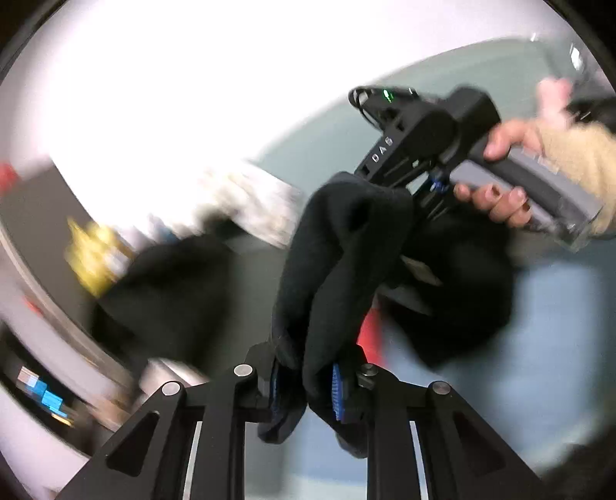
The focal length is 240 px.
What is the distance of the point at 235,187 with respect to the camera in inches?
23.28

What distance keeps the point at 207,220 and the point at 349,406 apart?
1.954 feet

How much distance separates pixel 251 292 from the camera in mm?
517

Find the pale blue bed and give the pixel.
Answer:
[554, 331]

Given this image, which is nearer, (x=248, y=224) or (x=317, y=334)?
(x=317, y=334)

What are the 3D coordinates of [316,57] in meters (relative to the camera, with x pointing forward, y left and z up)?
(0.480, -0.034, 0.556)

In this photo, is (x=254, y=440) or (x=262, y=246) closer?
(x=254, y=440)

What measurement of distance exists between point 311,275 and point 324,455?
41.5 centimetres

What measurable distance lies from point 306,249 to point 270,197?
1.847ft

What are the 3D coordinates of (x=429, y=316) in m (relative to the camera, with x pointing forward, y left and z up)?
(0.347, -0.208, -0.096)

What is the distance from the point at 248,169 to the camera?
23.63 inches

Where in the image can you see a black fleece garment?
[339, 262]

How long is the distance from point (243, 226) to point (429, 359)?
0.56m

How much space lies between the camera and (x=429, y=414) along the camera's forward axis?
5.7 centimetres

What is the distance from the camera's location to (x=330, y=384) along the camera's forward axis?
0.269ft

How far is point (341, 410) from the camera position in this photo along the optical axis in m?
0.07

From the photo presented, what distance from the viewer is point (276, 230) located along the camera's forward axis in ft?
2.11

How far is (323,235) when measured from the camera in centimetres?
7.0

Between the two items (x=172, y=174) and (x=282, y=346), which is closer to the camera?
(x=282, y=346)
